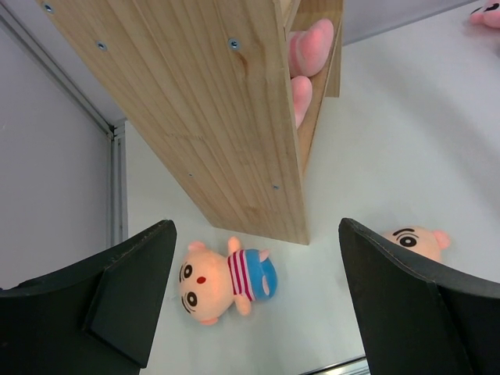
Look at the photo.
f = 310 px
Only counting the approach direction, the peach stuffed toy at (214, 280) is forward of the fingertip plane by 11.7cm.
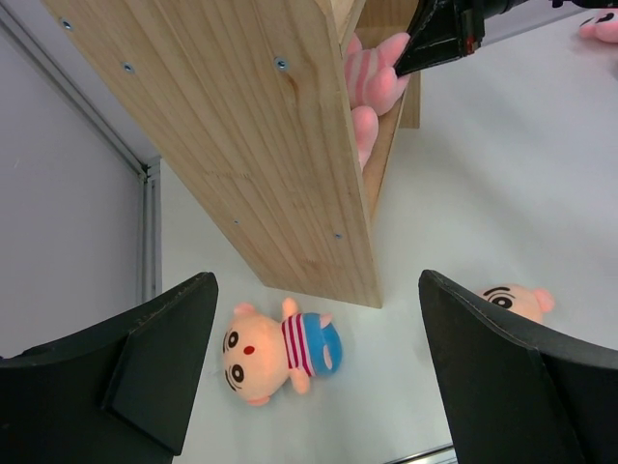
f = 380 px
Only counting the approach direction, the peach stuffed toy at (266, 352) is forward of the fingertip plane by 11.5cm.
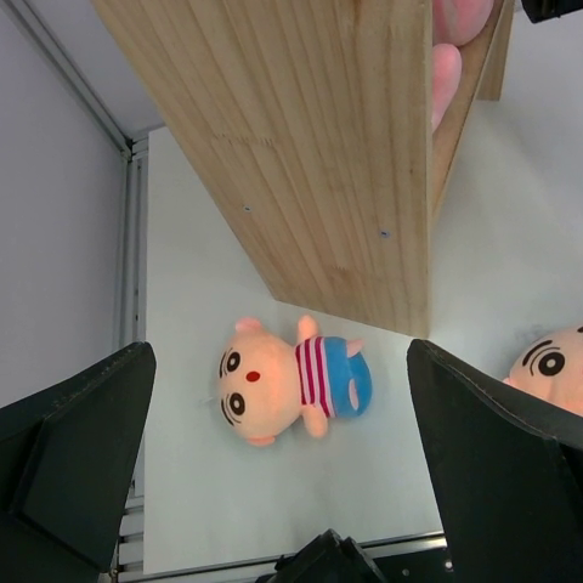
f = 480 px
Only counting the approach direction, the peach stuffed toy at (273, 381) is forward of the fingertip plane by 16.0cm.
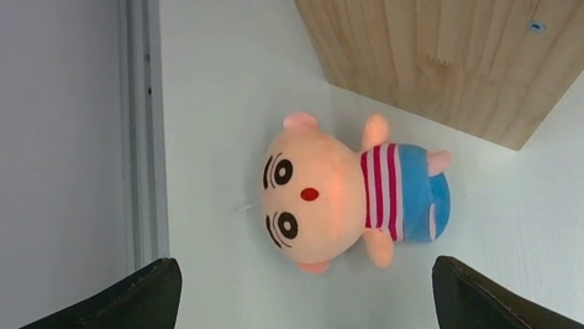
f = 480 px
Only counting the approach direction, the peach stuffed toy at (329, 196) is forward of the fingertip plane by 18.0cm.
